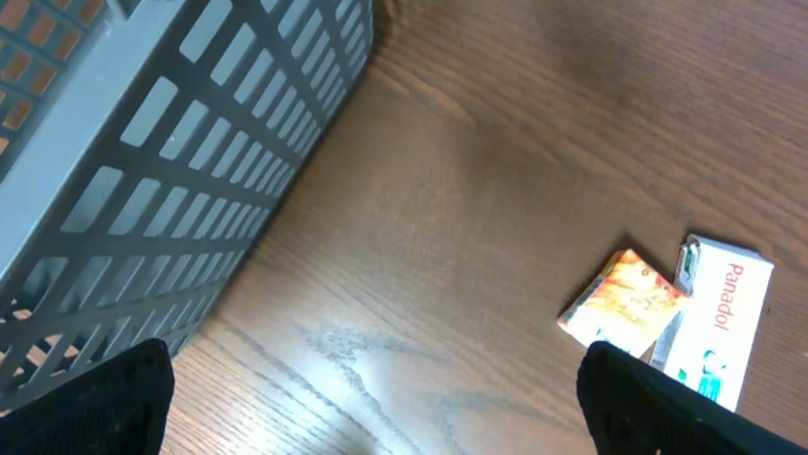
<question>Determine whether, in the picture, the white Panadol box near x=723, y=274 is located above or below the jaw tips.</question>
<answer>Above.</answer>
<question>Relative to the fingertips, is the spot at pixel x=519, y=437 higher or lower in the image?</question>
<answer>Lower.</answer>
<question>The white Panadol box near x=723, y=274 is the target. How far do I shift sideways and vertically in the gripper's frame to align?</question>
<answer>Right 25.4cm, down 11.1cm.</answer>
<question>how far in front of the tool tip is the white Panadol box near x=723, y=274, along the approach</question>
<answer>19.5cm.</answer>
